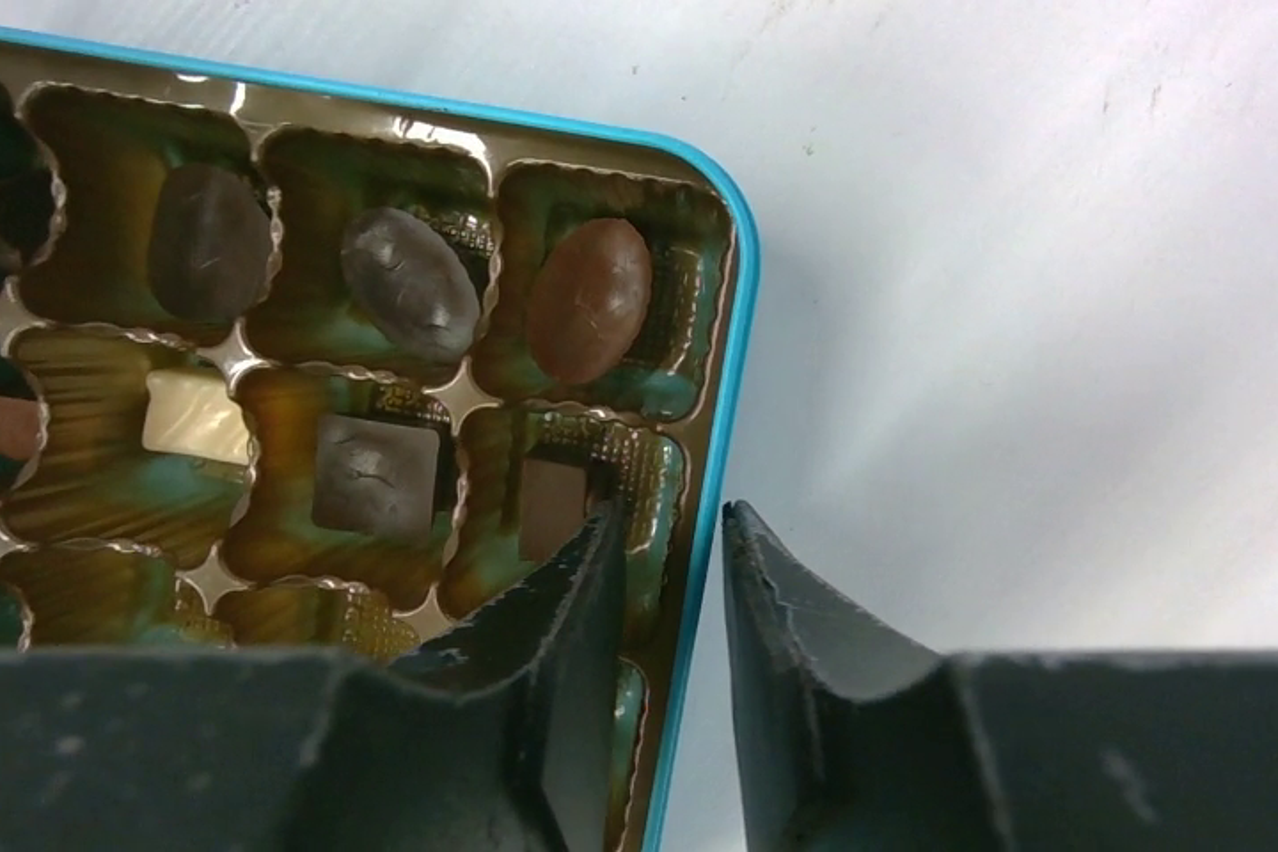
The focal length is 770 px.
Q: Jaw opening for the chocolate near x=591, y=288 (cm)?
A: around 2.4 centimetres
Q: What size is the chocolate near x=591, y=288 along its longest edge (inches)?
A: around 1.3 inches
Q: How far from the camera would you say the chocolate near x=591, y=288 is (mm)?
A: around 160 millimetres
